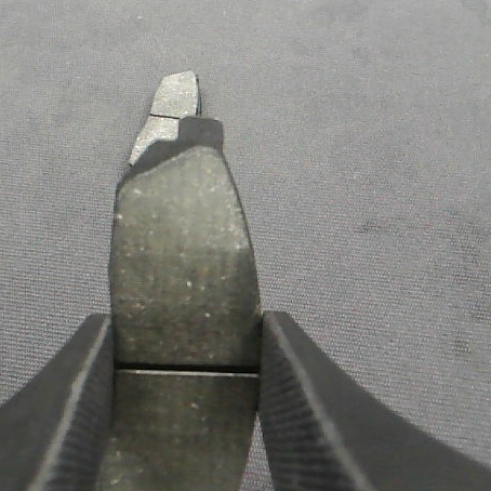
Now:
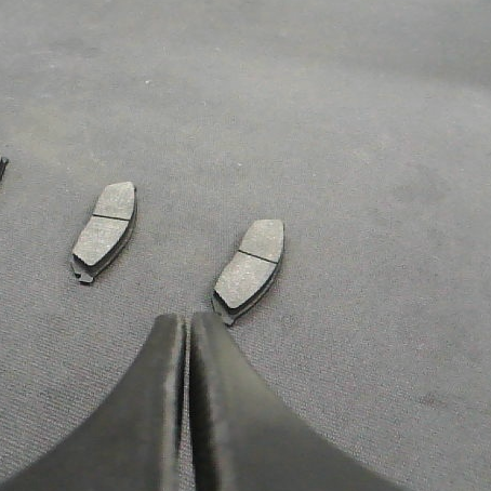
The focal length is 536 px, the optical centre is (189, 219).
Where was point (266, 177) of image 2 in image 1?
[171, 26]
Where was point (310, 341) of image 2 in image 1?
[240, 195]
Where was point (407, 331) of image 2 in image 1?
[339, 163]
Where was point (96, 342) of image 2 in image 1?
[10, 245]
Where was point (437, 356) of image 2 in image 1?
[372, 181]
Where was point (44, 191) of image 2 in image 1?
out of view
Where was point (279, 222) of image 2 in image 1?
[191, 73]
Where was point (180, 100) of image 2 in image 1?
out of view
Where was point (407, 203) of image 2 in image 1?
[328, 25]
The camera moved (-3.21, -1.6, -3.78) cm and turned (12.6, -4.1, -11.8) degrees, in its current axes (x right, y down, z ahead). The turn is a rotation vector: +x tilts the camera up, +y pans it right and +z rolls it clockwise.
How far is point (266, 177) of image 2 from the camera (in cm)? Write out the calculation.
In image 1: (171, 26)
Lens distortion: small
Without the rotation = (171, 26) rotated by (-12.6, 4.1, 11.8) degrees = (235, 154)
Shift in x = 235 - 266 = -31 px
Pixels from centre = 235 - 189 = 46 px
Depth = (focal length · move right - pixels from centre · move ahead) / shift = (536 · (-3.21) - 46 · (-3.78)) / (-31) = (-1720.56 - (-173.88)) / (-31) = -1546.68 / (-31) = 49.9 cm
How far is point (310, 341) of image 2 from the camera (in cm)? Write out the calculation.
In image 1: (240, 195)
Lens distortion: small
Without the rotation = (240, 195) rotated by (-12.6, 4.1, 11.8) degrees = (272, 329)
Shift in x = 272 - 310 = -38 px
Pixels from centre = 272 - 189 = 83 px
Depth = (focal length · move right - pixels from centre · move ahead) / shift = (536 · (-3.21) - 83 · (-3.78)) / (-38) = (-1720.56 - (-313.74)) / (-38) = -1406.82 / (-38) = 37.0 cm
